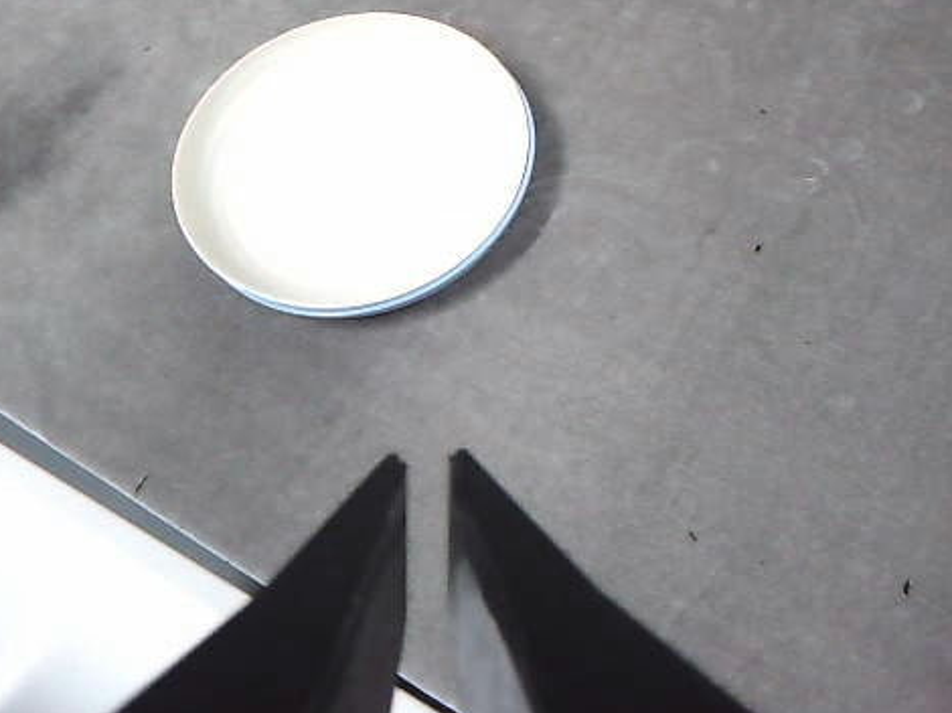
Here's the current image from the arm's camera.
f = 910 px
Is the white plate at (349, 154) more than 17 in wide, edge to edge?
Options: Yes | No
No
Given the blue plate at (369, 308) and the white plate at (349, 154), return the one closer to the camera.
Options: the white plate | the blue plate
the blue plate
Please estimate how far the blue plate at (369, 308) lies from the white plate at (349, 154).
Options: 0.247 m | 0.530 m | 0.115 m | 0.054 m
0.115 m
